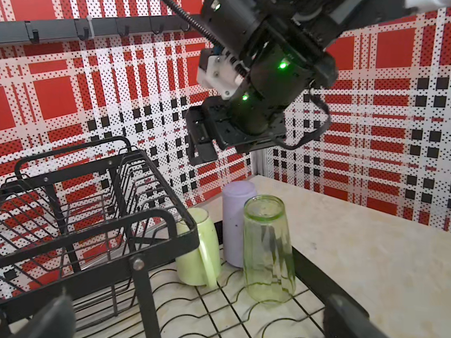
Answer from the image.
In the camera image, which side of the lilac tumbler, left or right, is the one farther from the gripper? Answer: right
To push the lilac tumbler toward the gripper, which side of it should your hand go on, right or left, as seen from the camera? Answer: right
